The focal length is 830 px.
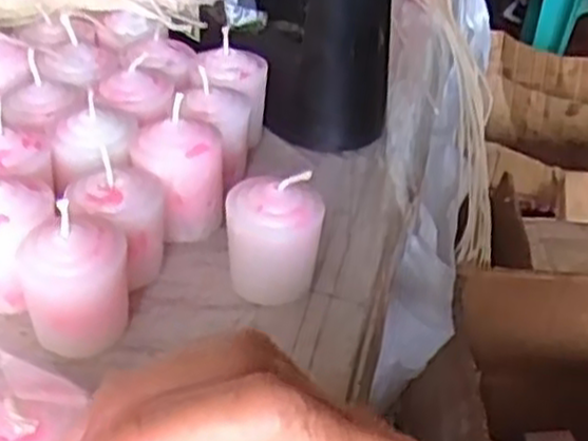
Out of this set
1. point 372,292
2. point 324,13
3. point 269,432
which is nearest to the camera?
point 269,432

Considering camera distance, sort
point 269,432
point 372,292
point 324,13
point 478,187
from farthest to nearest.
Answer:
point 478,187
point 324,13
point 372,292
point 269,432

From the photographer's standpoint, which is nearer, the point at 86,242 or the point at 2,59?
the point at 86,242

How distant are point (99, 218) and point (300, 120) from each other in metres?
0.145

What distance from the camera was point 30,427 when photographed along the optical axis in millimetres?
218

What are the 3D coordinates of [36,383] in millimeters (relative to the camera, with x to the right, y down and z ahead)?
(-74, 47, 239)

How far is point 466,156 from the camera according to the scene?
608 millimetres

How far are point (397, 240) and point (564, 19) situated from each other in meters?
1.310

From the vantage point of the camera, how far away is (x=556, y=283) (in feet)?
2.050

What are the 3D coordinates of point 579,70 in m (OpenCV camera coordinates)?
(0.439, -0.232, 1.278)

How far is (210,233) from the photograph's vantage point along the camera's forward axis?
360 millimetres

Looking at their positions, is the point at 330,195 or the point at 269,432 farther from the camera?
the point at 330,195

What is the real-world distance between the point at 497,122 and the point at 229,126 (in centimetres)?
120.5

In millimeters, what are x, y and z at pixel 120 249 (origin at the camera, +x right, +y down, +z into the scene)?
(-62, 10, 297)

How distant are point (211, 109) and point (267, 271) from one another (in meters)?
0.093

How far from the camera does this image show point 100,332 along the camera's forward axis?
296 millimetres

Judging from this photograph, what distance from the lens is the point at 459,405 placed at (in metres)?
0.558

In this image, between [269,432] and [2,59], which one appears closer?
[269,432]

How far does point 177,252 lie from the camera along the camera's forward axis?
1.155 ft

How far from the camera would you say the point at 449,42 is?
1.899 feet

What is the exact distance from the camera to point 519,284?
24.76 inches

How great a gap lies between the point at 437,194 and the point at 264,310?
0.330 meters

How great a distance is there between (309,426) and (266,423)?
1.0cm
